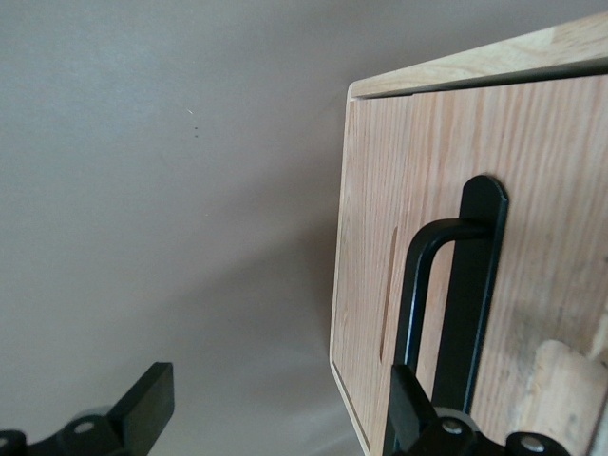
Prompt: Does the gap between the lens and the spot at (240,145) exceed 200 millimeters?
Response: yes

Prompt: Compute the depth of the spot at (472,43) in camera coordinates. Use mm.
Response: around 387 millimeters

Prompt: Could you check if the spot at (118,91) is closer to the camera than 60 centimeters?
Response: yes

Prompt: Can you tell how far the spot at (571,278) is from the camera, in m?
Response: around 0.126 meters

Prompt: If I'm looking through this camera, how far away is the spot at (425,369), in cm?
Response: around 21.3 centimeters

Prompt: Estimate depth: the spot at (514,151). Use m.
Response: around 0.148 meters

